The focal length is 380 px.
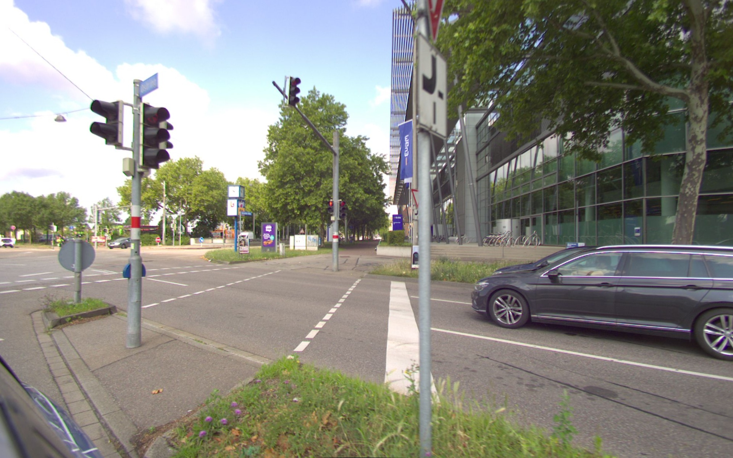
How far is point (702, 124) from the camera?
13023 millimetres

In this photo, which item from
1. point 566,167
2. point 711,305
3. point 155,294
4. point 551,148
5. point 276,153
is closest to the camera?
point 711,305

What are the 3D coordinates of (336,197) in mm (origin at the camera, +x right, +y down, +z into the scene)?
(-2407, -2852, 37500)

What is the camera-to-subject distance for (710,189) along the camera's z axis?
17.0 meters

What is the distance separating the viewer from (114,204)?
215ft

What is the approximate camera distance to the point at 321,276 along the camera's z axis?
1652cm

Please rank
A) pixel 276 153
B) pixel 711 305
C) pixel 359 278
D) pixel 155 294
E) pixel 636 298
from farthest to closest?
pixel 276 153
pixel 359 278
pixel 155 294
pixel 636 298
pixel 711 305

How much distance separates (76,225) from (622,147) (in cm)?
8320

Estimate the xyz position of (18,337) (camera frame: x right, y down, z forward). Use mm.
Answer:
(-5285, 1650, 5886)

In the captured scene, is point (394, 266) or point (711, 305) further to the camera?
point (394, 266)

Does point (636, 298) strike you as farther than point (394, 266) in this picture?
No

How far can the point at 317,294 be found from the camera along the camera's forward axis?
1090cm

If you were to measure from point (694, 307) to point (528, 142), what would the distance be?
3531cm

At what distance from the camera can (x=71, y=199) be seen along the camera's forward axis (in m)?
69.8

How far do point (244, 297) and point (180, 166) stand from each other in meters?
72.4

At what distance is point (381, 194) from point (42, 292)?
35.7 metres

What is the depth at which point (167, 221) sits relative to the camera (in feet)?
234

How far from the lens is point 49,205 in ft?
204

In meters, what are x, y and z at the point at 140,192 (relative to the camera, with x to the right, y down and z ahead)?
(-38.45, -6.02, 66.36)

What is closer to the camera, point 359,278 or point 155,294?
point 155,294

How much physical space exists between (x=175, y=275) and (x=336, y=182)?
22806 millimetres

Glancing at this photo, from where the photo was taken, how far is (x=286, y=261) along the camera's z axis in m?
23.1

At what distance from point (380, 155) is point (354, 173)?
7.56m
